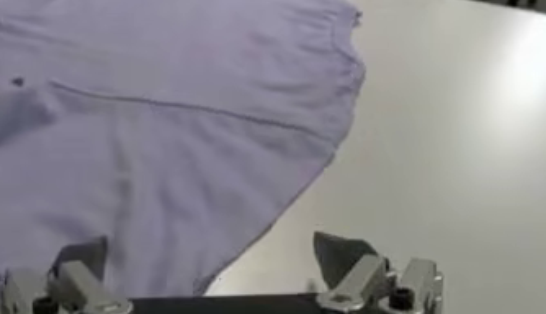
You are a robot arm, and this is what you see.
For this image, determine the depth of the sleeve at 105,213. (in mm)
About 241 mm

The point at 2,56 vs the point at 10,144, which is nearer the lens?
The point at 10,144

I need to know if the point at 144,92 is closer than 200 mm to the camera.
No

Estimate the distance between the camera and the point at 69,187. (in mm)
About 251 mm

Tell me the distance from the viewpoint to the point at 17,174. (in mm)
About 252 mm

Given 390 mm, is the point at 295,22 nearer the camera than that?
No

Less than 200 mm between the lens and the point at 203,0?
No

I need the actual distance from the sleeve at 105,213 to the point at 144,92, not the on-screen one. (in mm)
About 116 mm

